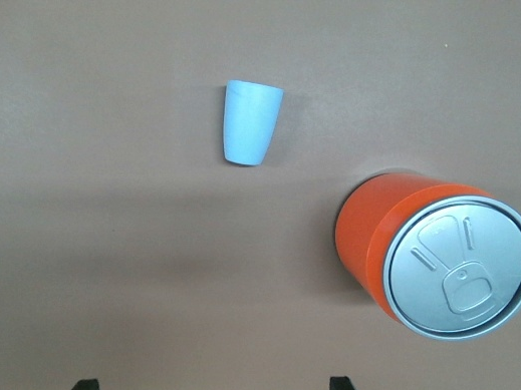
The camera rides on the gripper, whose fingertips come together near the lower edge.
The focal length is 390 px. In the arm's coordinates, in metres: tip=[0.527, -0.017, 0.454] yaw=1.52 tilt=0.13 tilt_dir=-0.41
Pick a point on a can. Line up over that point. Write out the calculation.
Can: at (443, 255)
Where the gripper would land: (244, 211)
Offset right in the picture: about 0.219 m
Offset up in the picture: about -0.016 m
Picture right, in the arm's axes = (cos(yaw), sin(yaw)) = (cos(1.52), sin(1.52)) = (0.051, 0.999)
Picture up, in the arm's axes = (-sin(yaw), cos(yaw)) = (-0.999, 0.051)
Move = offset right * picture right + offset up * picture up = 0.219 * (0.051, 0.999) + (-0.016) * (-0.999, 0.051) = (0.027, 0.218) m
Target = tip + move = (0.527, -0.017) + (0.027, 0.218) = (0.554, 0.201) m
Distance to move = sqrt(0.027^2 + 0.218^2) = 0.220 m
Lined up before the move (within 0.02 m)? 0.220 >= 0.02, so no
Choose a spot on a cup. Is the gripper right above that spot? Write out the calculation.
Cup: at (253, 104)
Where the gripper would land: (244, 211)
Offset right in the picture: about 0.014 m
Offset up in the picture: about 0.153 m
Picture right, in the arm's axes = (cos(yaw), sin(yaw)) = (cos(1.52), sin(1.52)) = (0.051, 0.999)
Picture up, in the arm's axes = (-sin(yaw), cos(yaw)) = (-0.999, 0.051)
Move = offset right * picture right + offset up * picture up = 0.014 * (0.051, 0.999) + 0.153 * (-0.999, 0.051) = (-0.152, 0.022) m
Target = tip + move = (0.527, -0.017) + (-0.152, 0.022) = (0.375, 0.005) m
Distance to move = sqrt((-0.152)^2 + 0.022^2) = 0.154 m
Lined up (within 0.02 m)? 0.154 >= 0.02, so no
